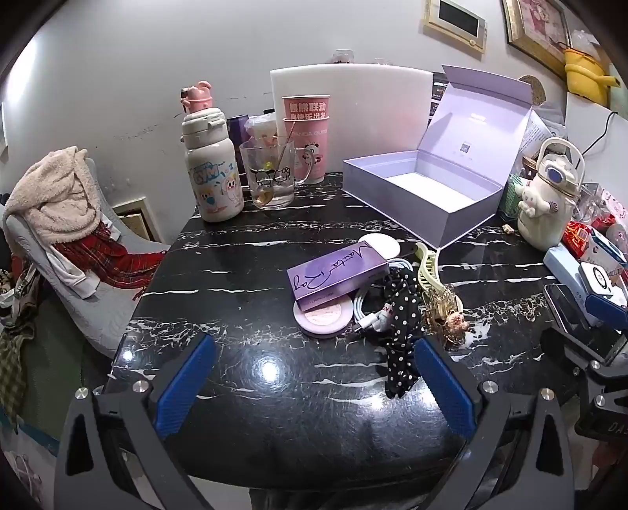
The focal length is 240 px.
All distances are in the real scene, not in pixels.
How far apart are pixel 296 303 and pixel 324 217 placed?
179mm

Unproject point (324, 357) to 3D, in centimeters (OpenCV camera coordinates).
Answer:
(1.0, 7.7, 19.3)

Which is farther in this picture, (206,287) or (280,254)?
(280,254)

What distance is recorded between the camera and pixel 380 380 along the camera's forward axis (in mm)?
172

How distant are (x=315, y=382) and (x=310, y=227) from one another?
0.728ft

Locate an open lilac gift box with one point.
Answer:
(424, 196)

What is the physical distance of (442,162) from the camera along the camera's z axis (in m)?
0.427

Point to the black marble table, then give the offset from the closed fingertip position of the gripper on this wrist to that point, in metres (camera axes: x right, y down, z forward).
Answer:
[275,392], offset (-0.029, 0.066, 0.039)

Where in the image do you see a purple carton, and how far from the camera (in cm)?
[336,275], 21.7 cm

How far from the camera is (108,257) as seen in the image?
606 mm

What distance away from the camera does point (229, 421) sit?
0.494ft

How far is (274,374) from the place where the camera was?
0.183 m

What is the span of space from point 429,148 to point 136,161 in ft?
3.136

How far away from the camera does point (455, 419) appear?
62 millimetres

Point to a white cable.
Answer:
(367, 310)

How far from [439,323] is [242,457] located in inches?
7.66

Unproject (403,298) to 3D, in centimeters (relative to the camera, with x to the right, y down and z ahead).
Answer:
(7.0, 2.6, 17.6)

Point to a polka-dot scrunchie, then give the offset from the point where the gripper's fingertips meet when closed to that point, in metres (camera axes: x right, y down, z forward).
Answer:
(400, 314), offset (0.067, 0.002, 0.041)

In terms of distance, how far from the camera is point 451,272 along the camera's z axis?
0.258 metres

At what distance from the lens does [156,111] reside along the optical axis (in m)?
0.556

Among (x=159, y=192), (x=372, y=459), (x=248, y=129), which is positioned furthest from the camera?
(x=159, y=192)

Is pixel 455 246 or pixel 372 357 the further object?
pixel 455 246
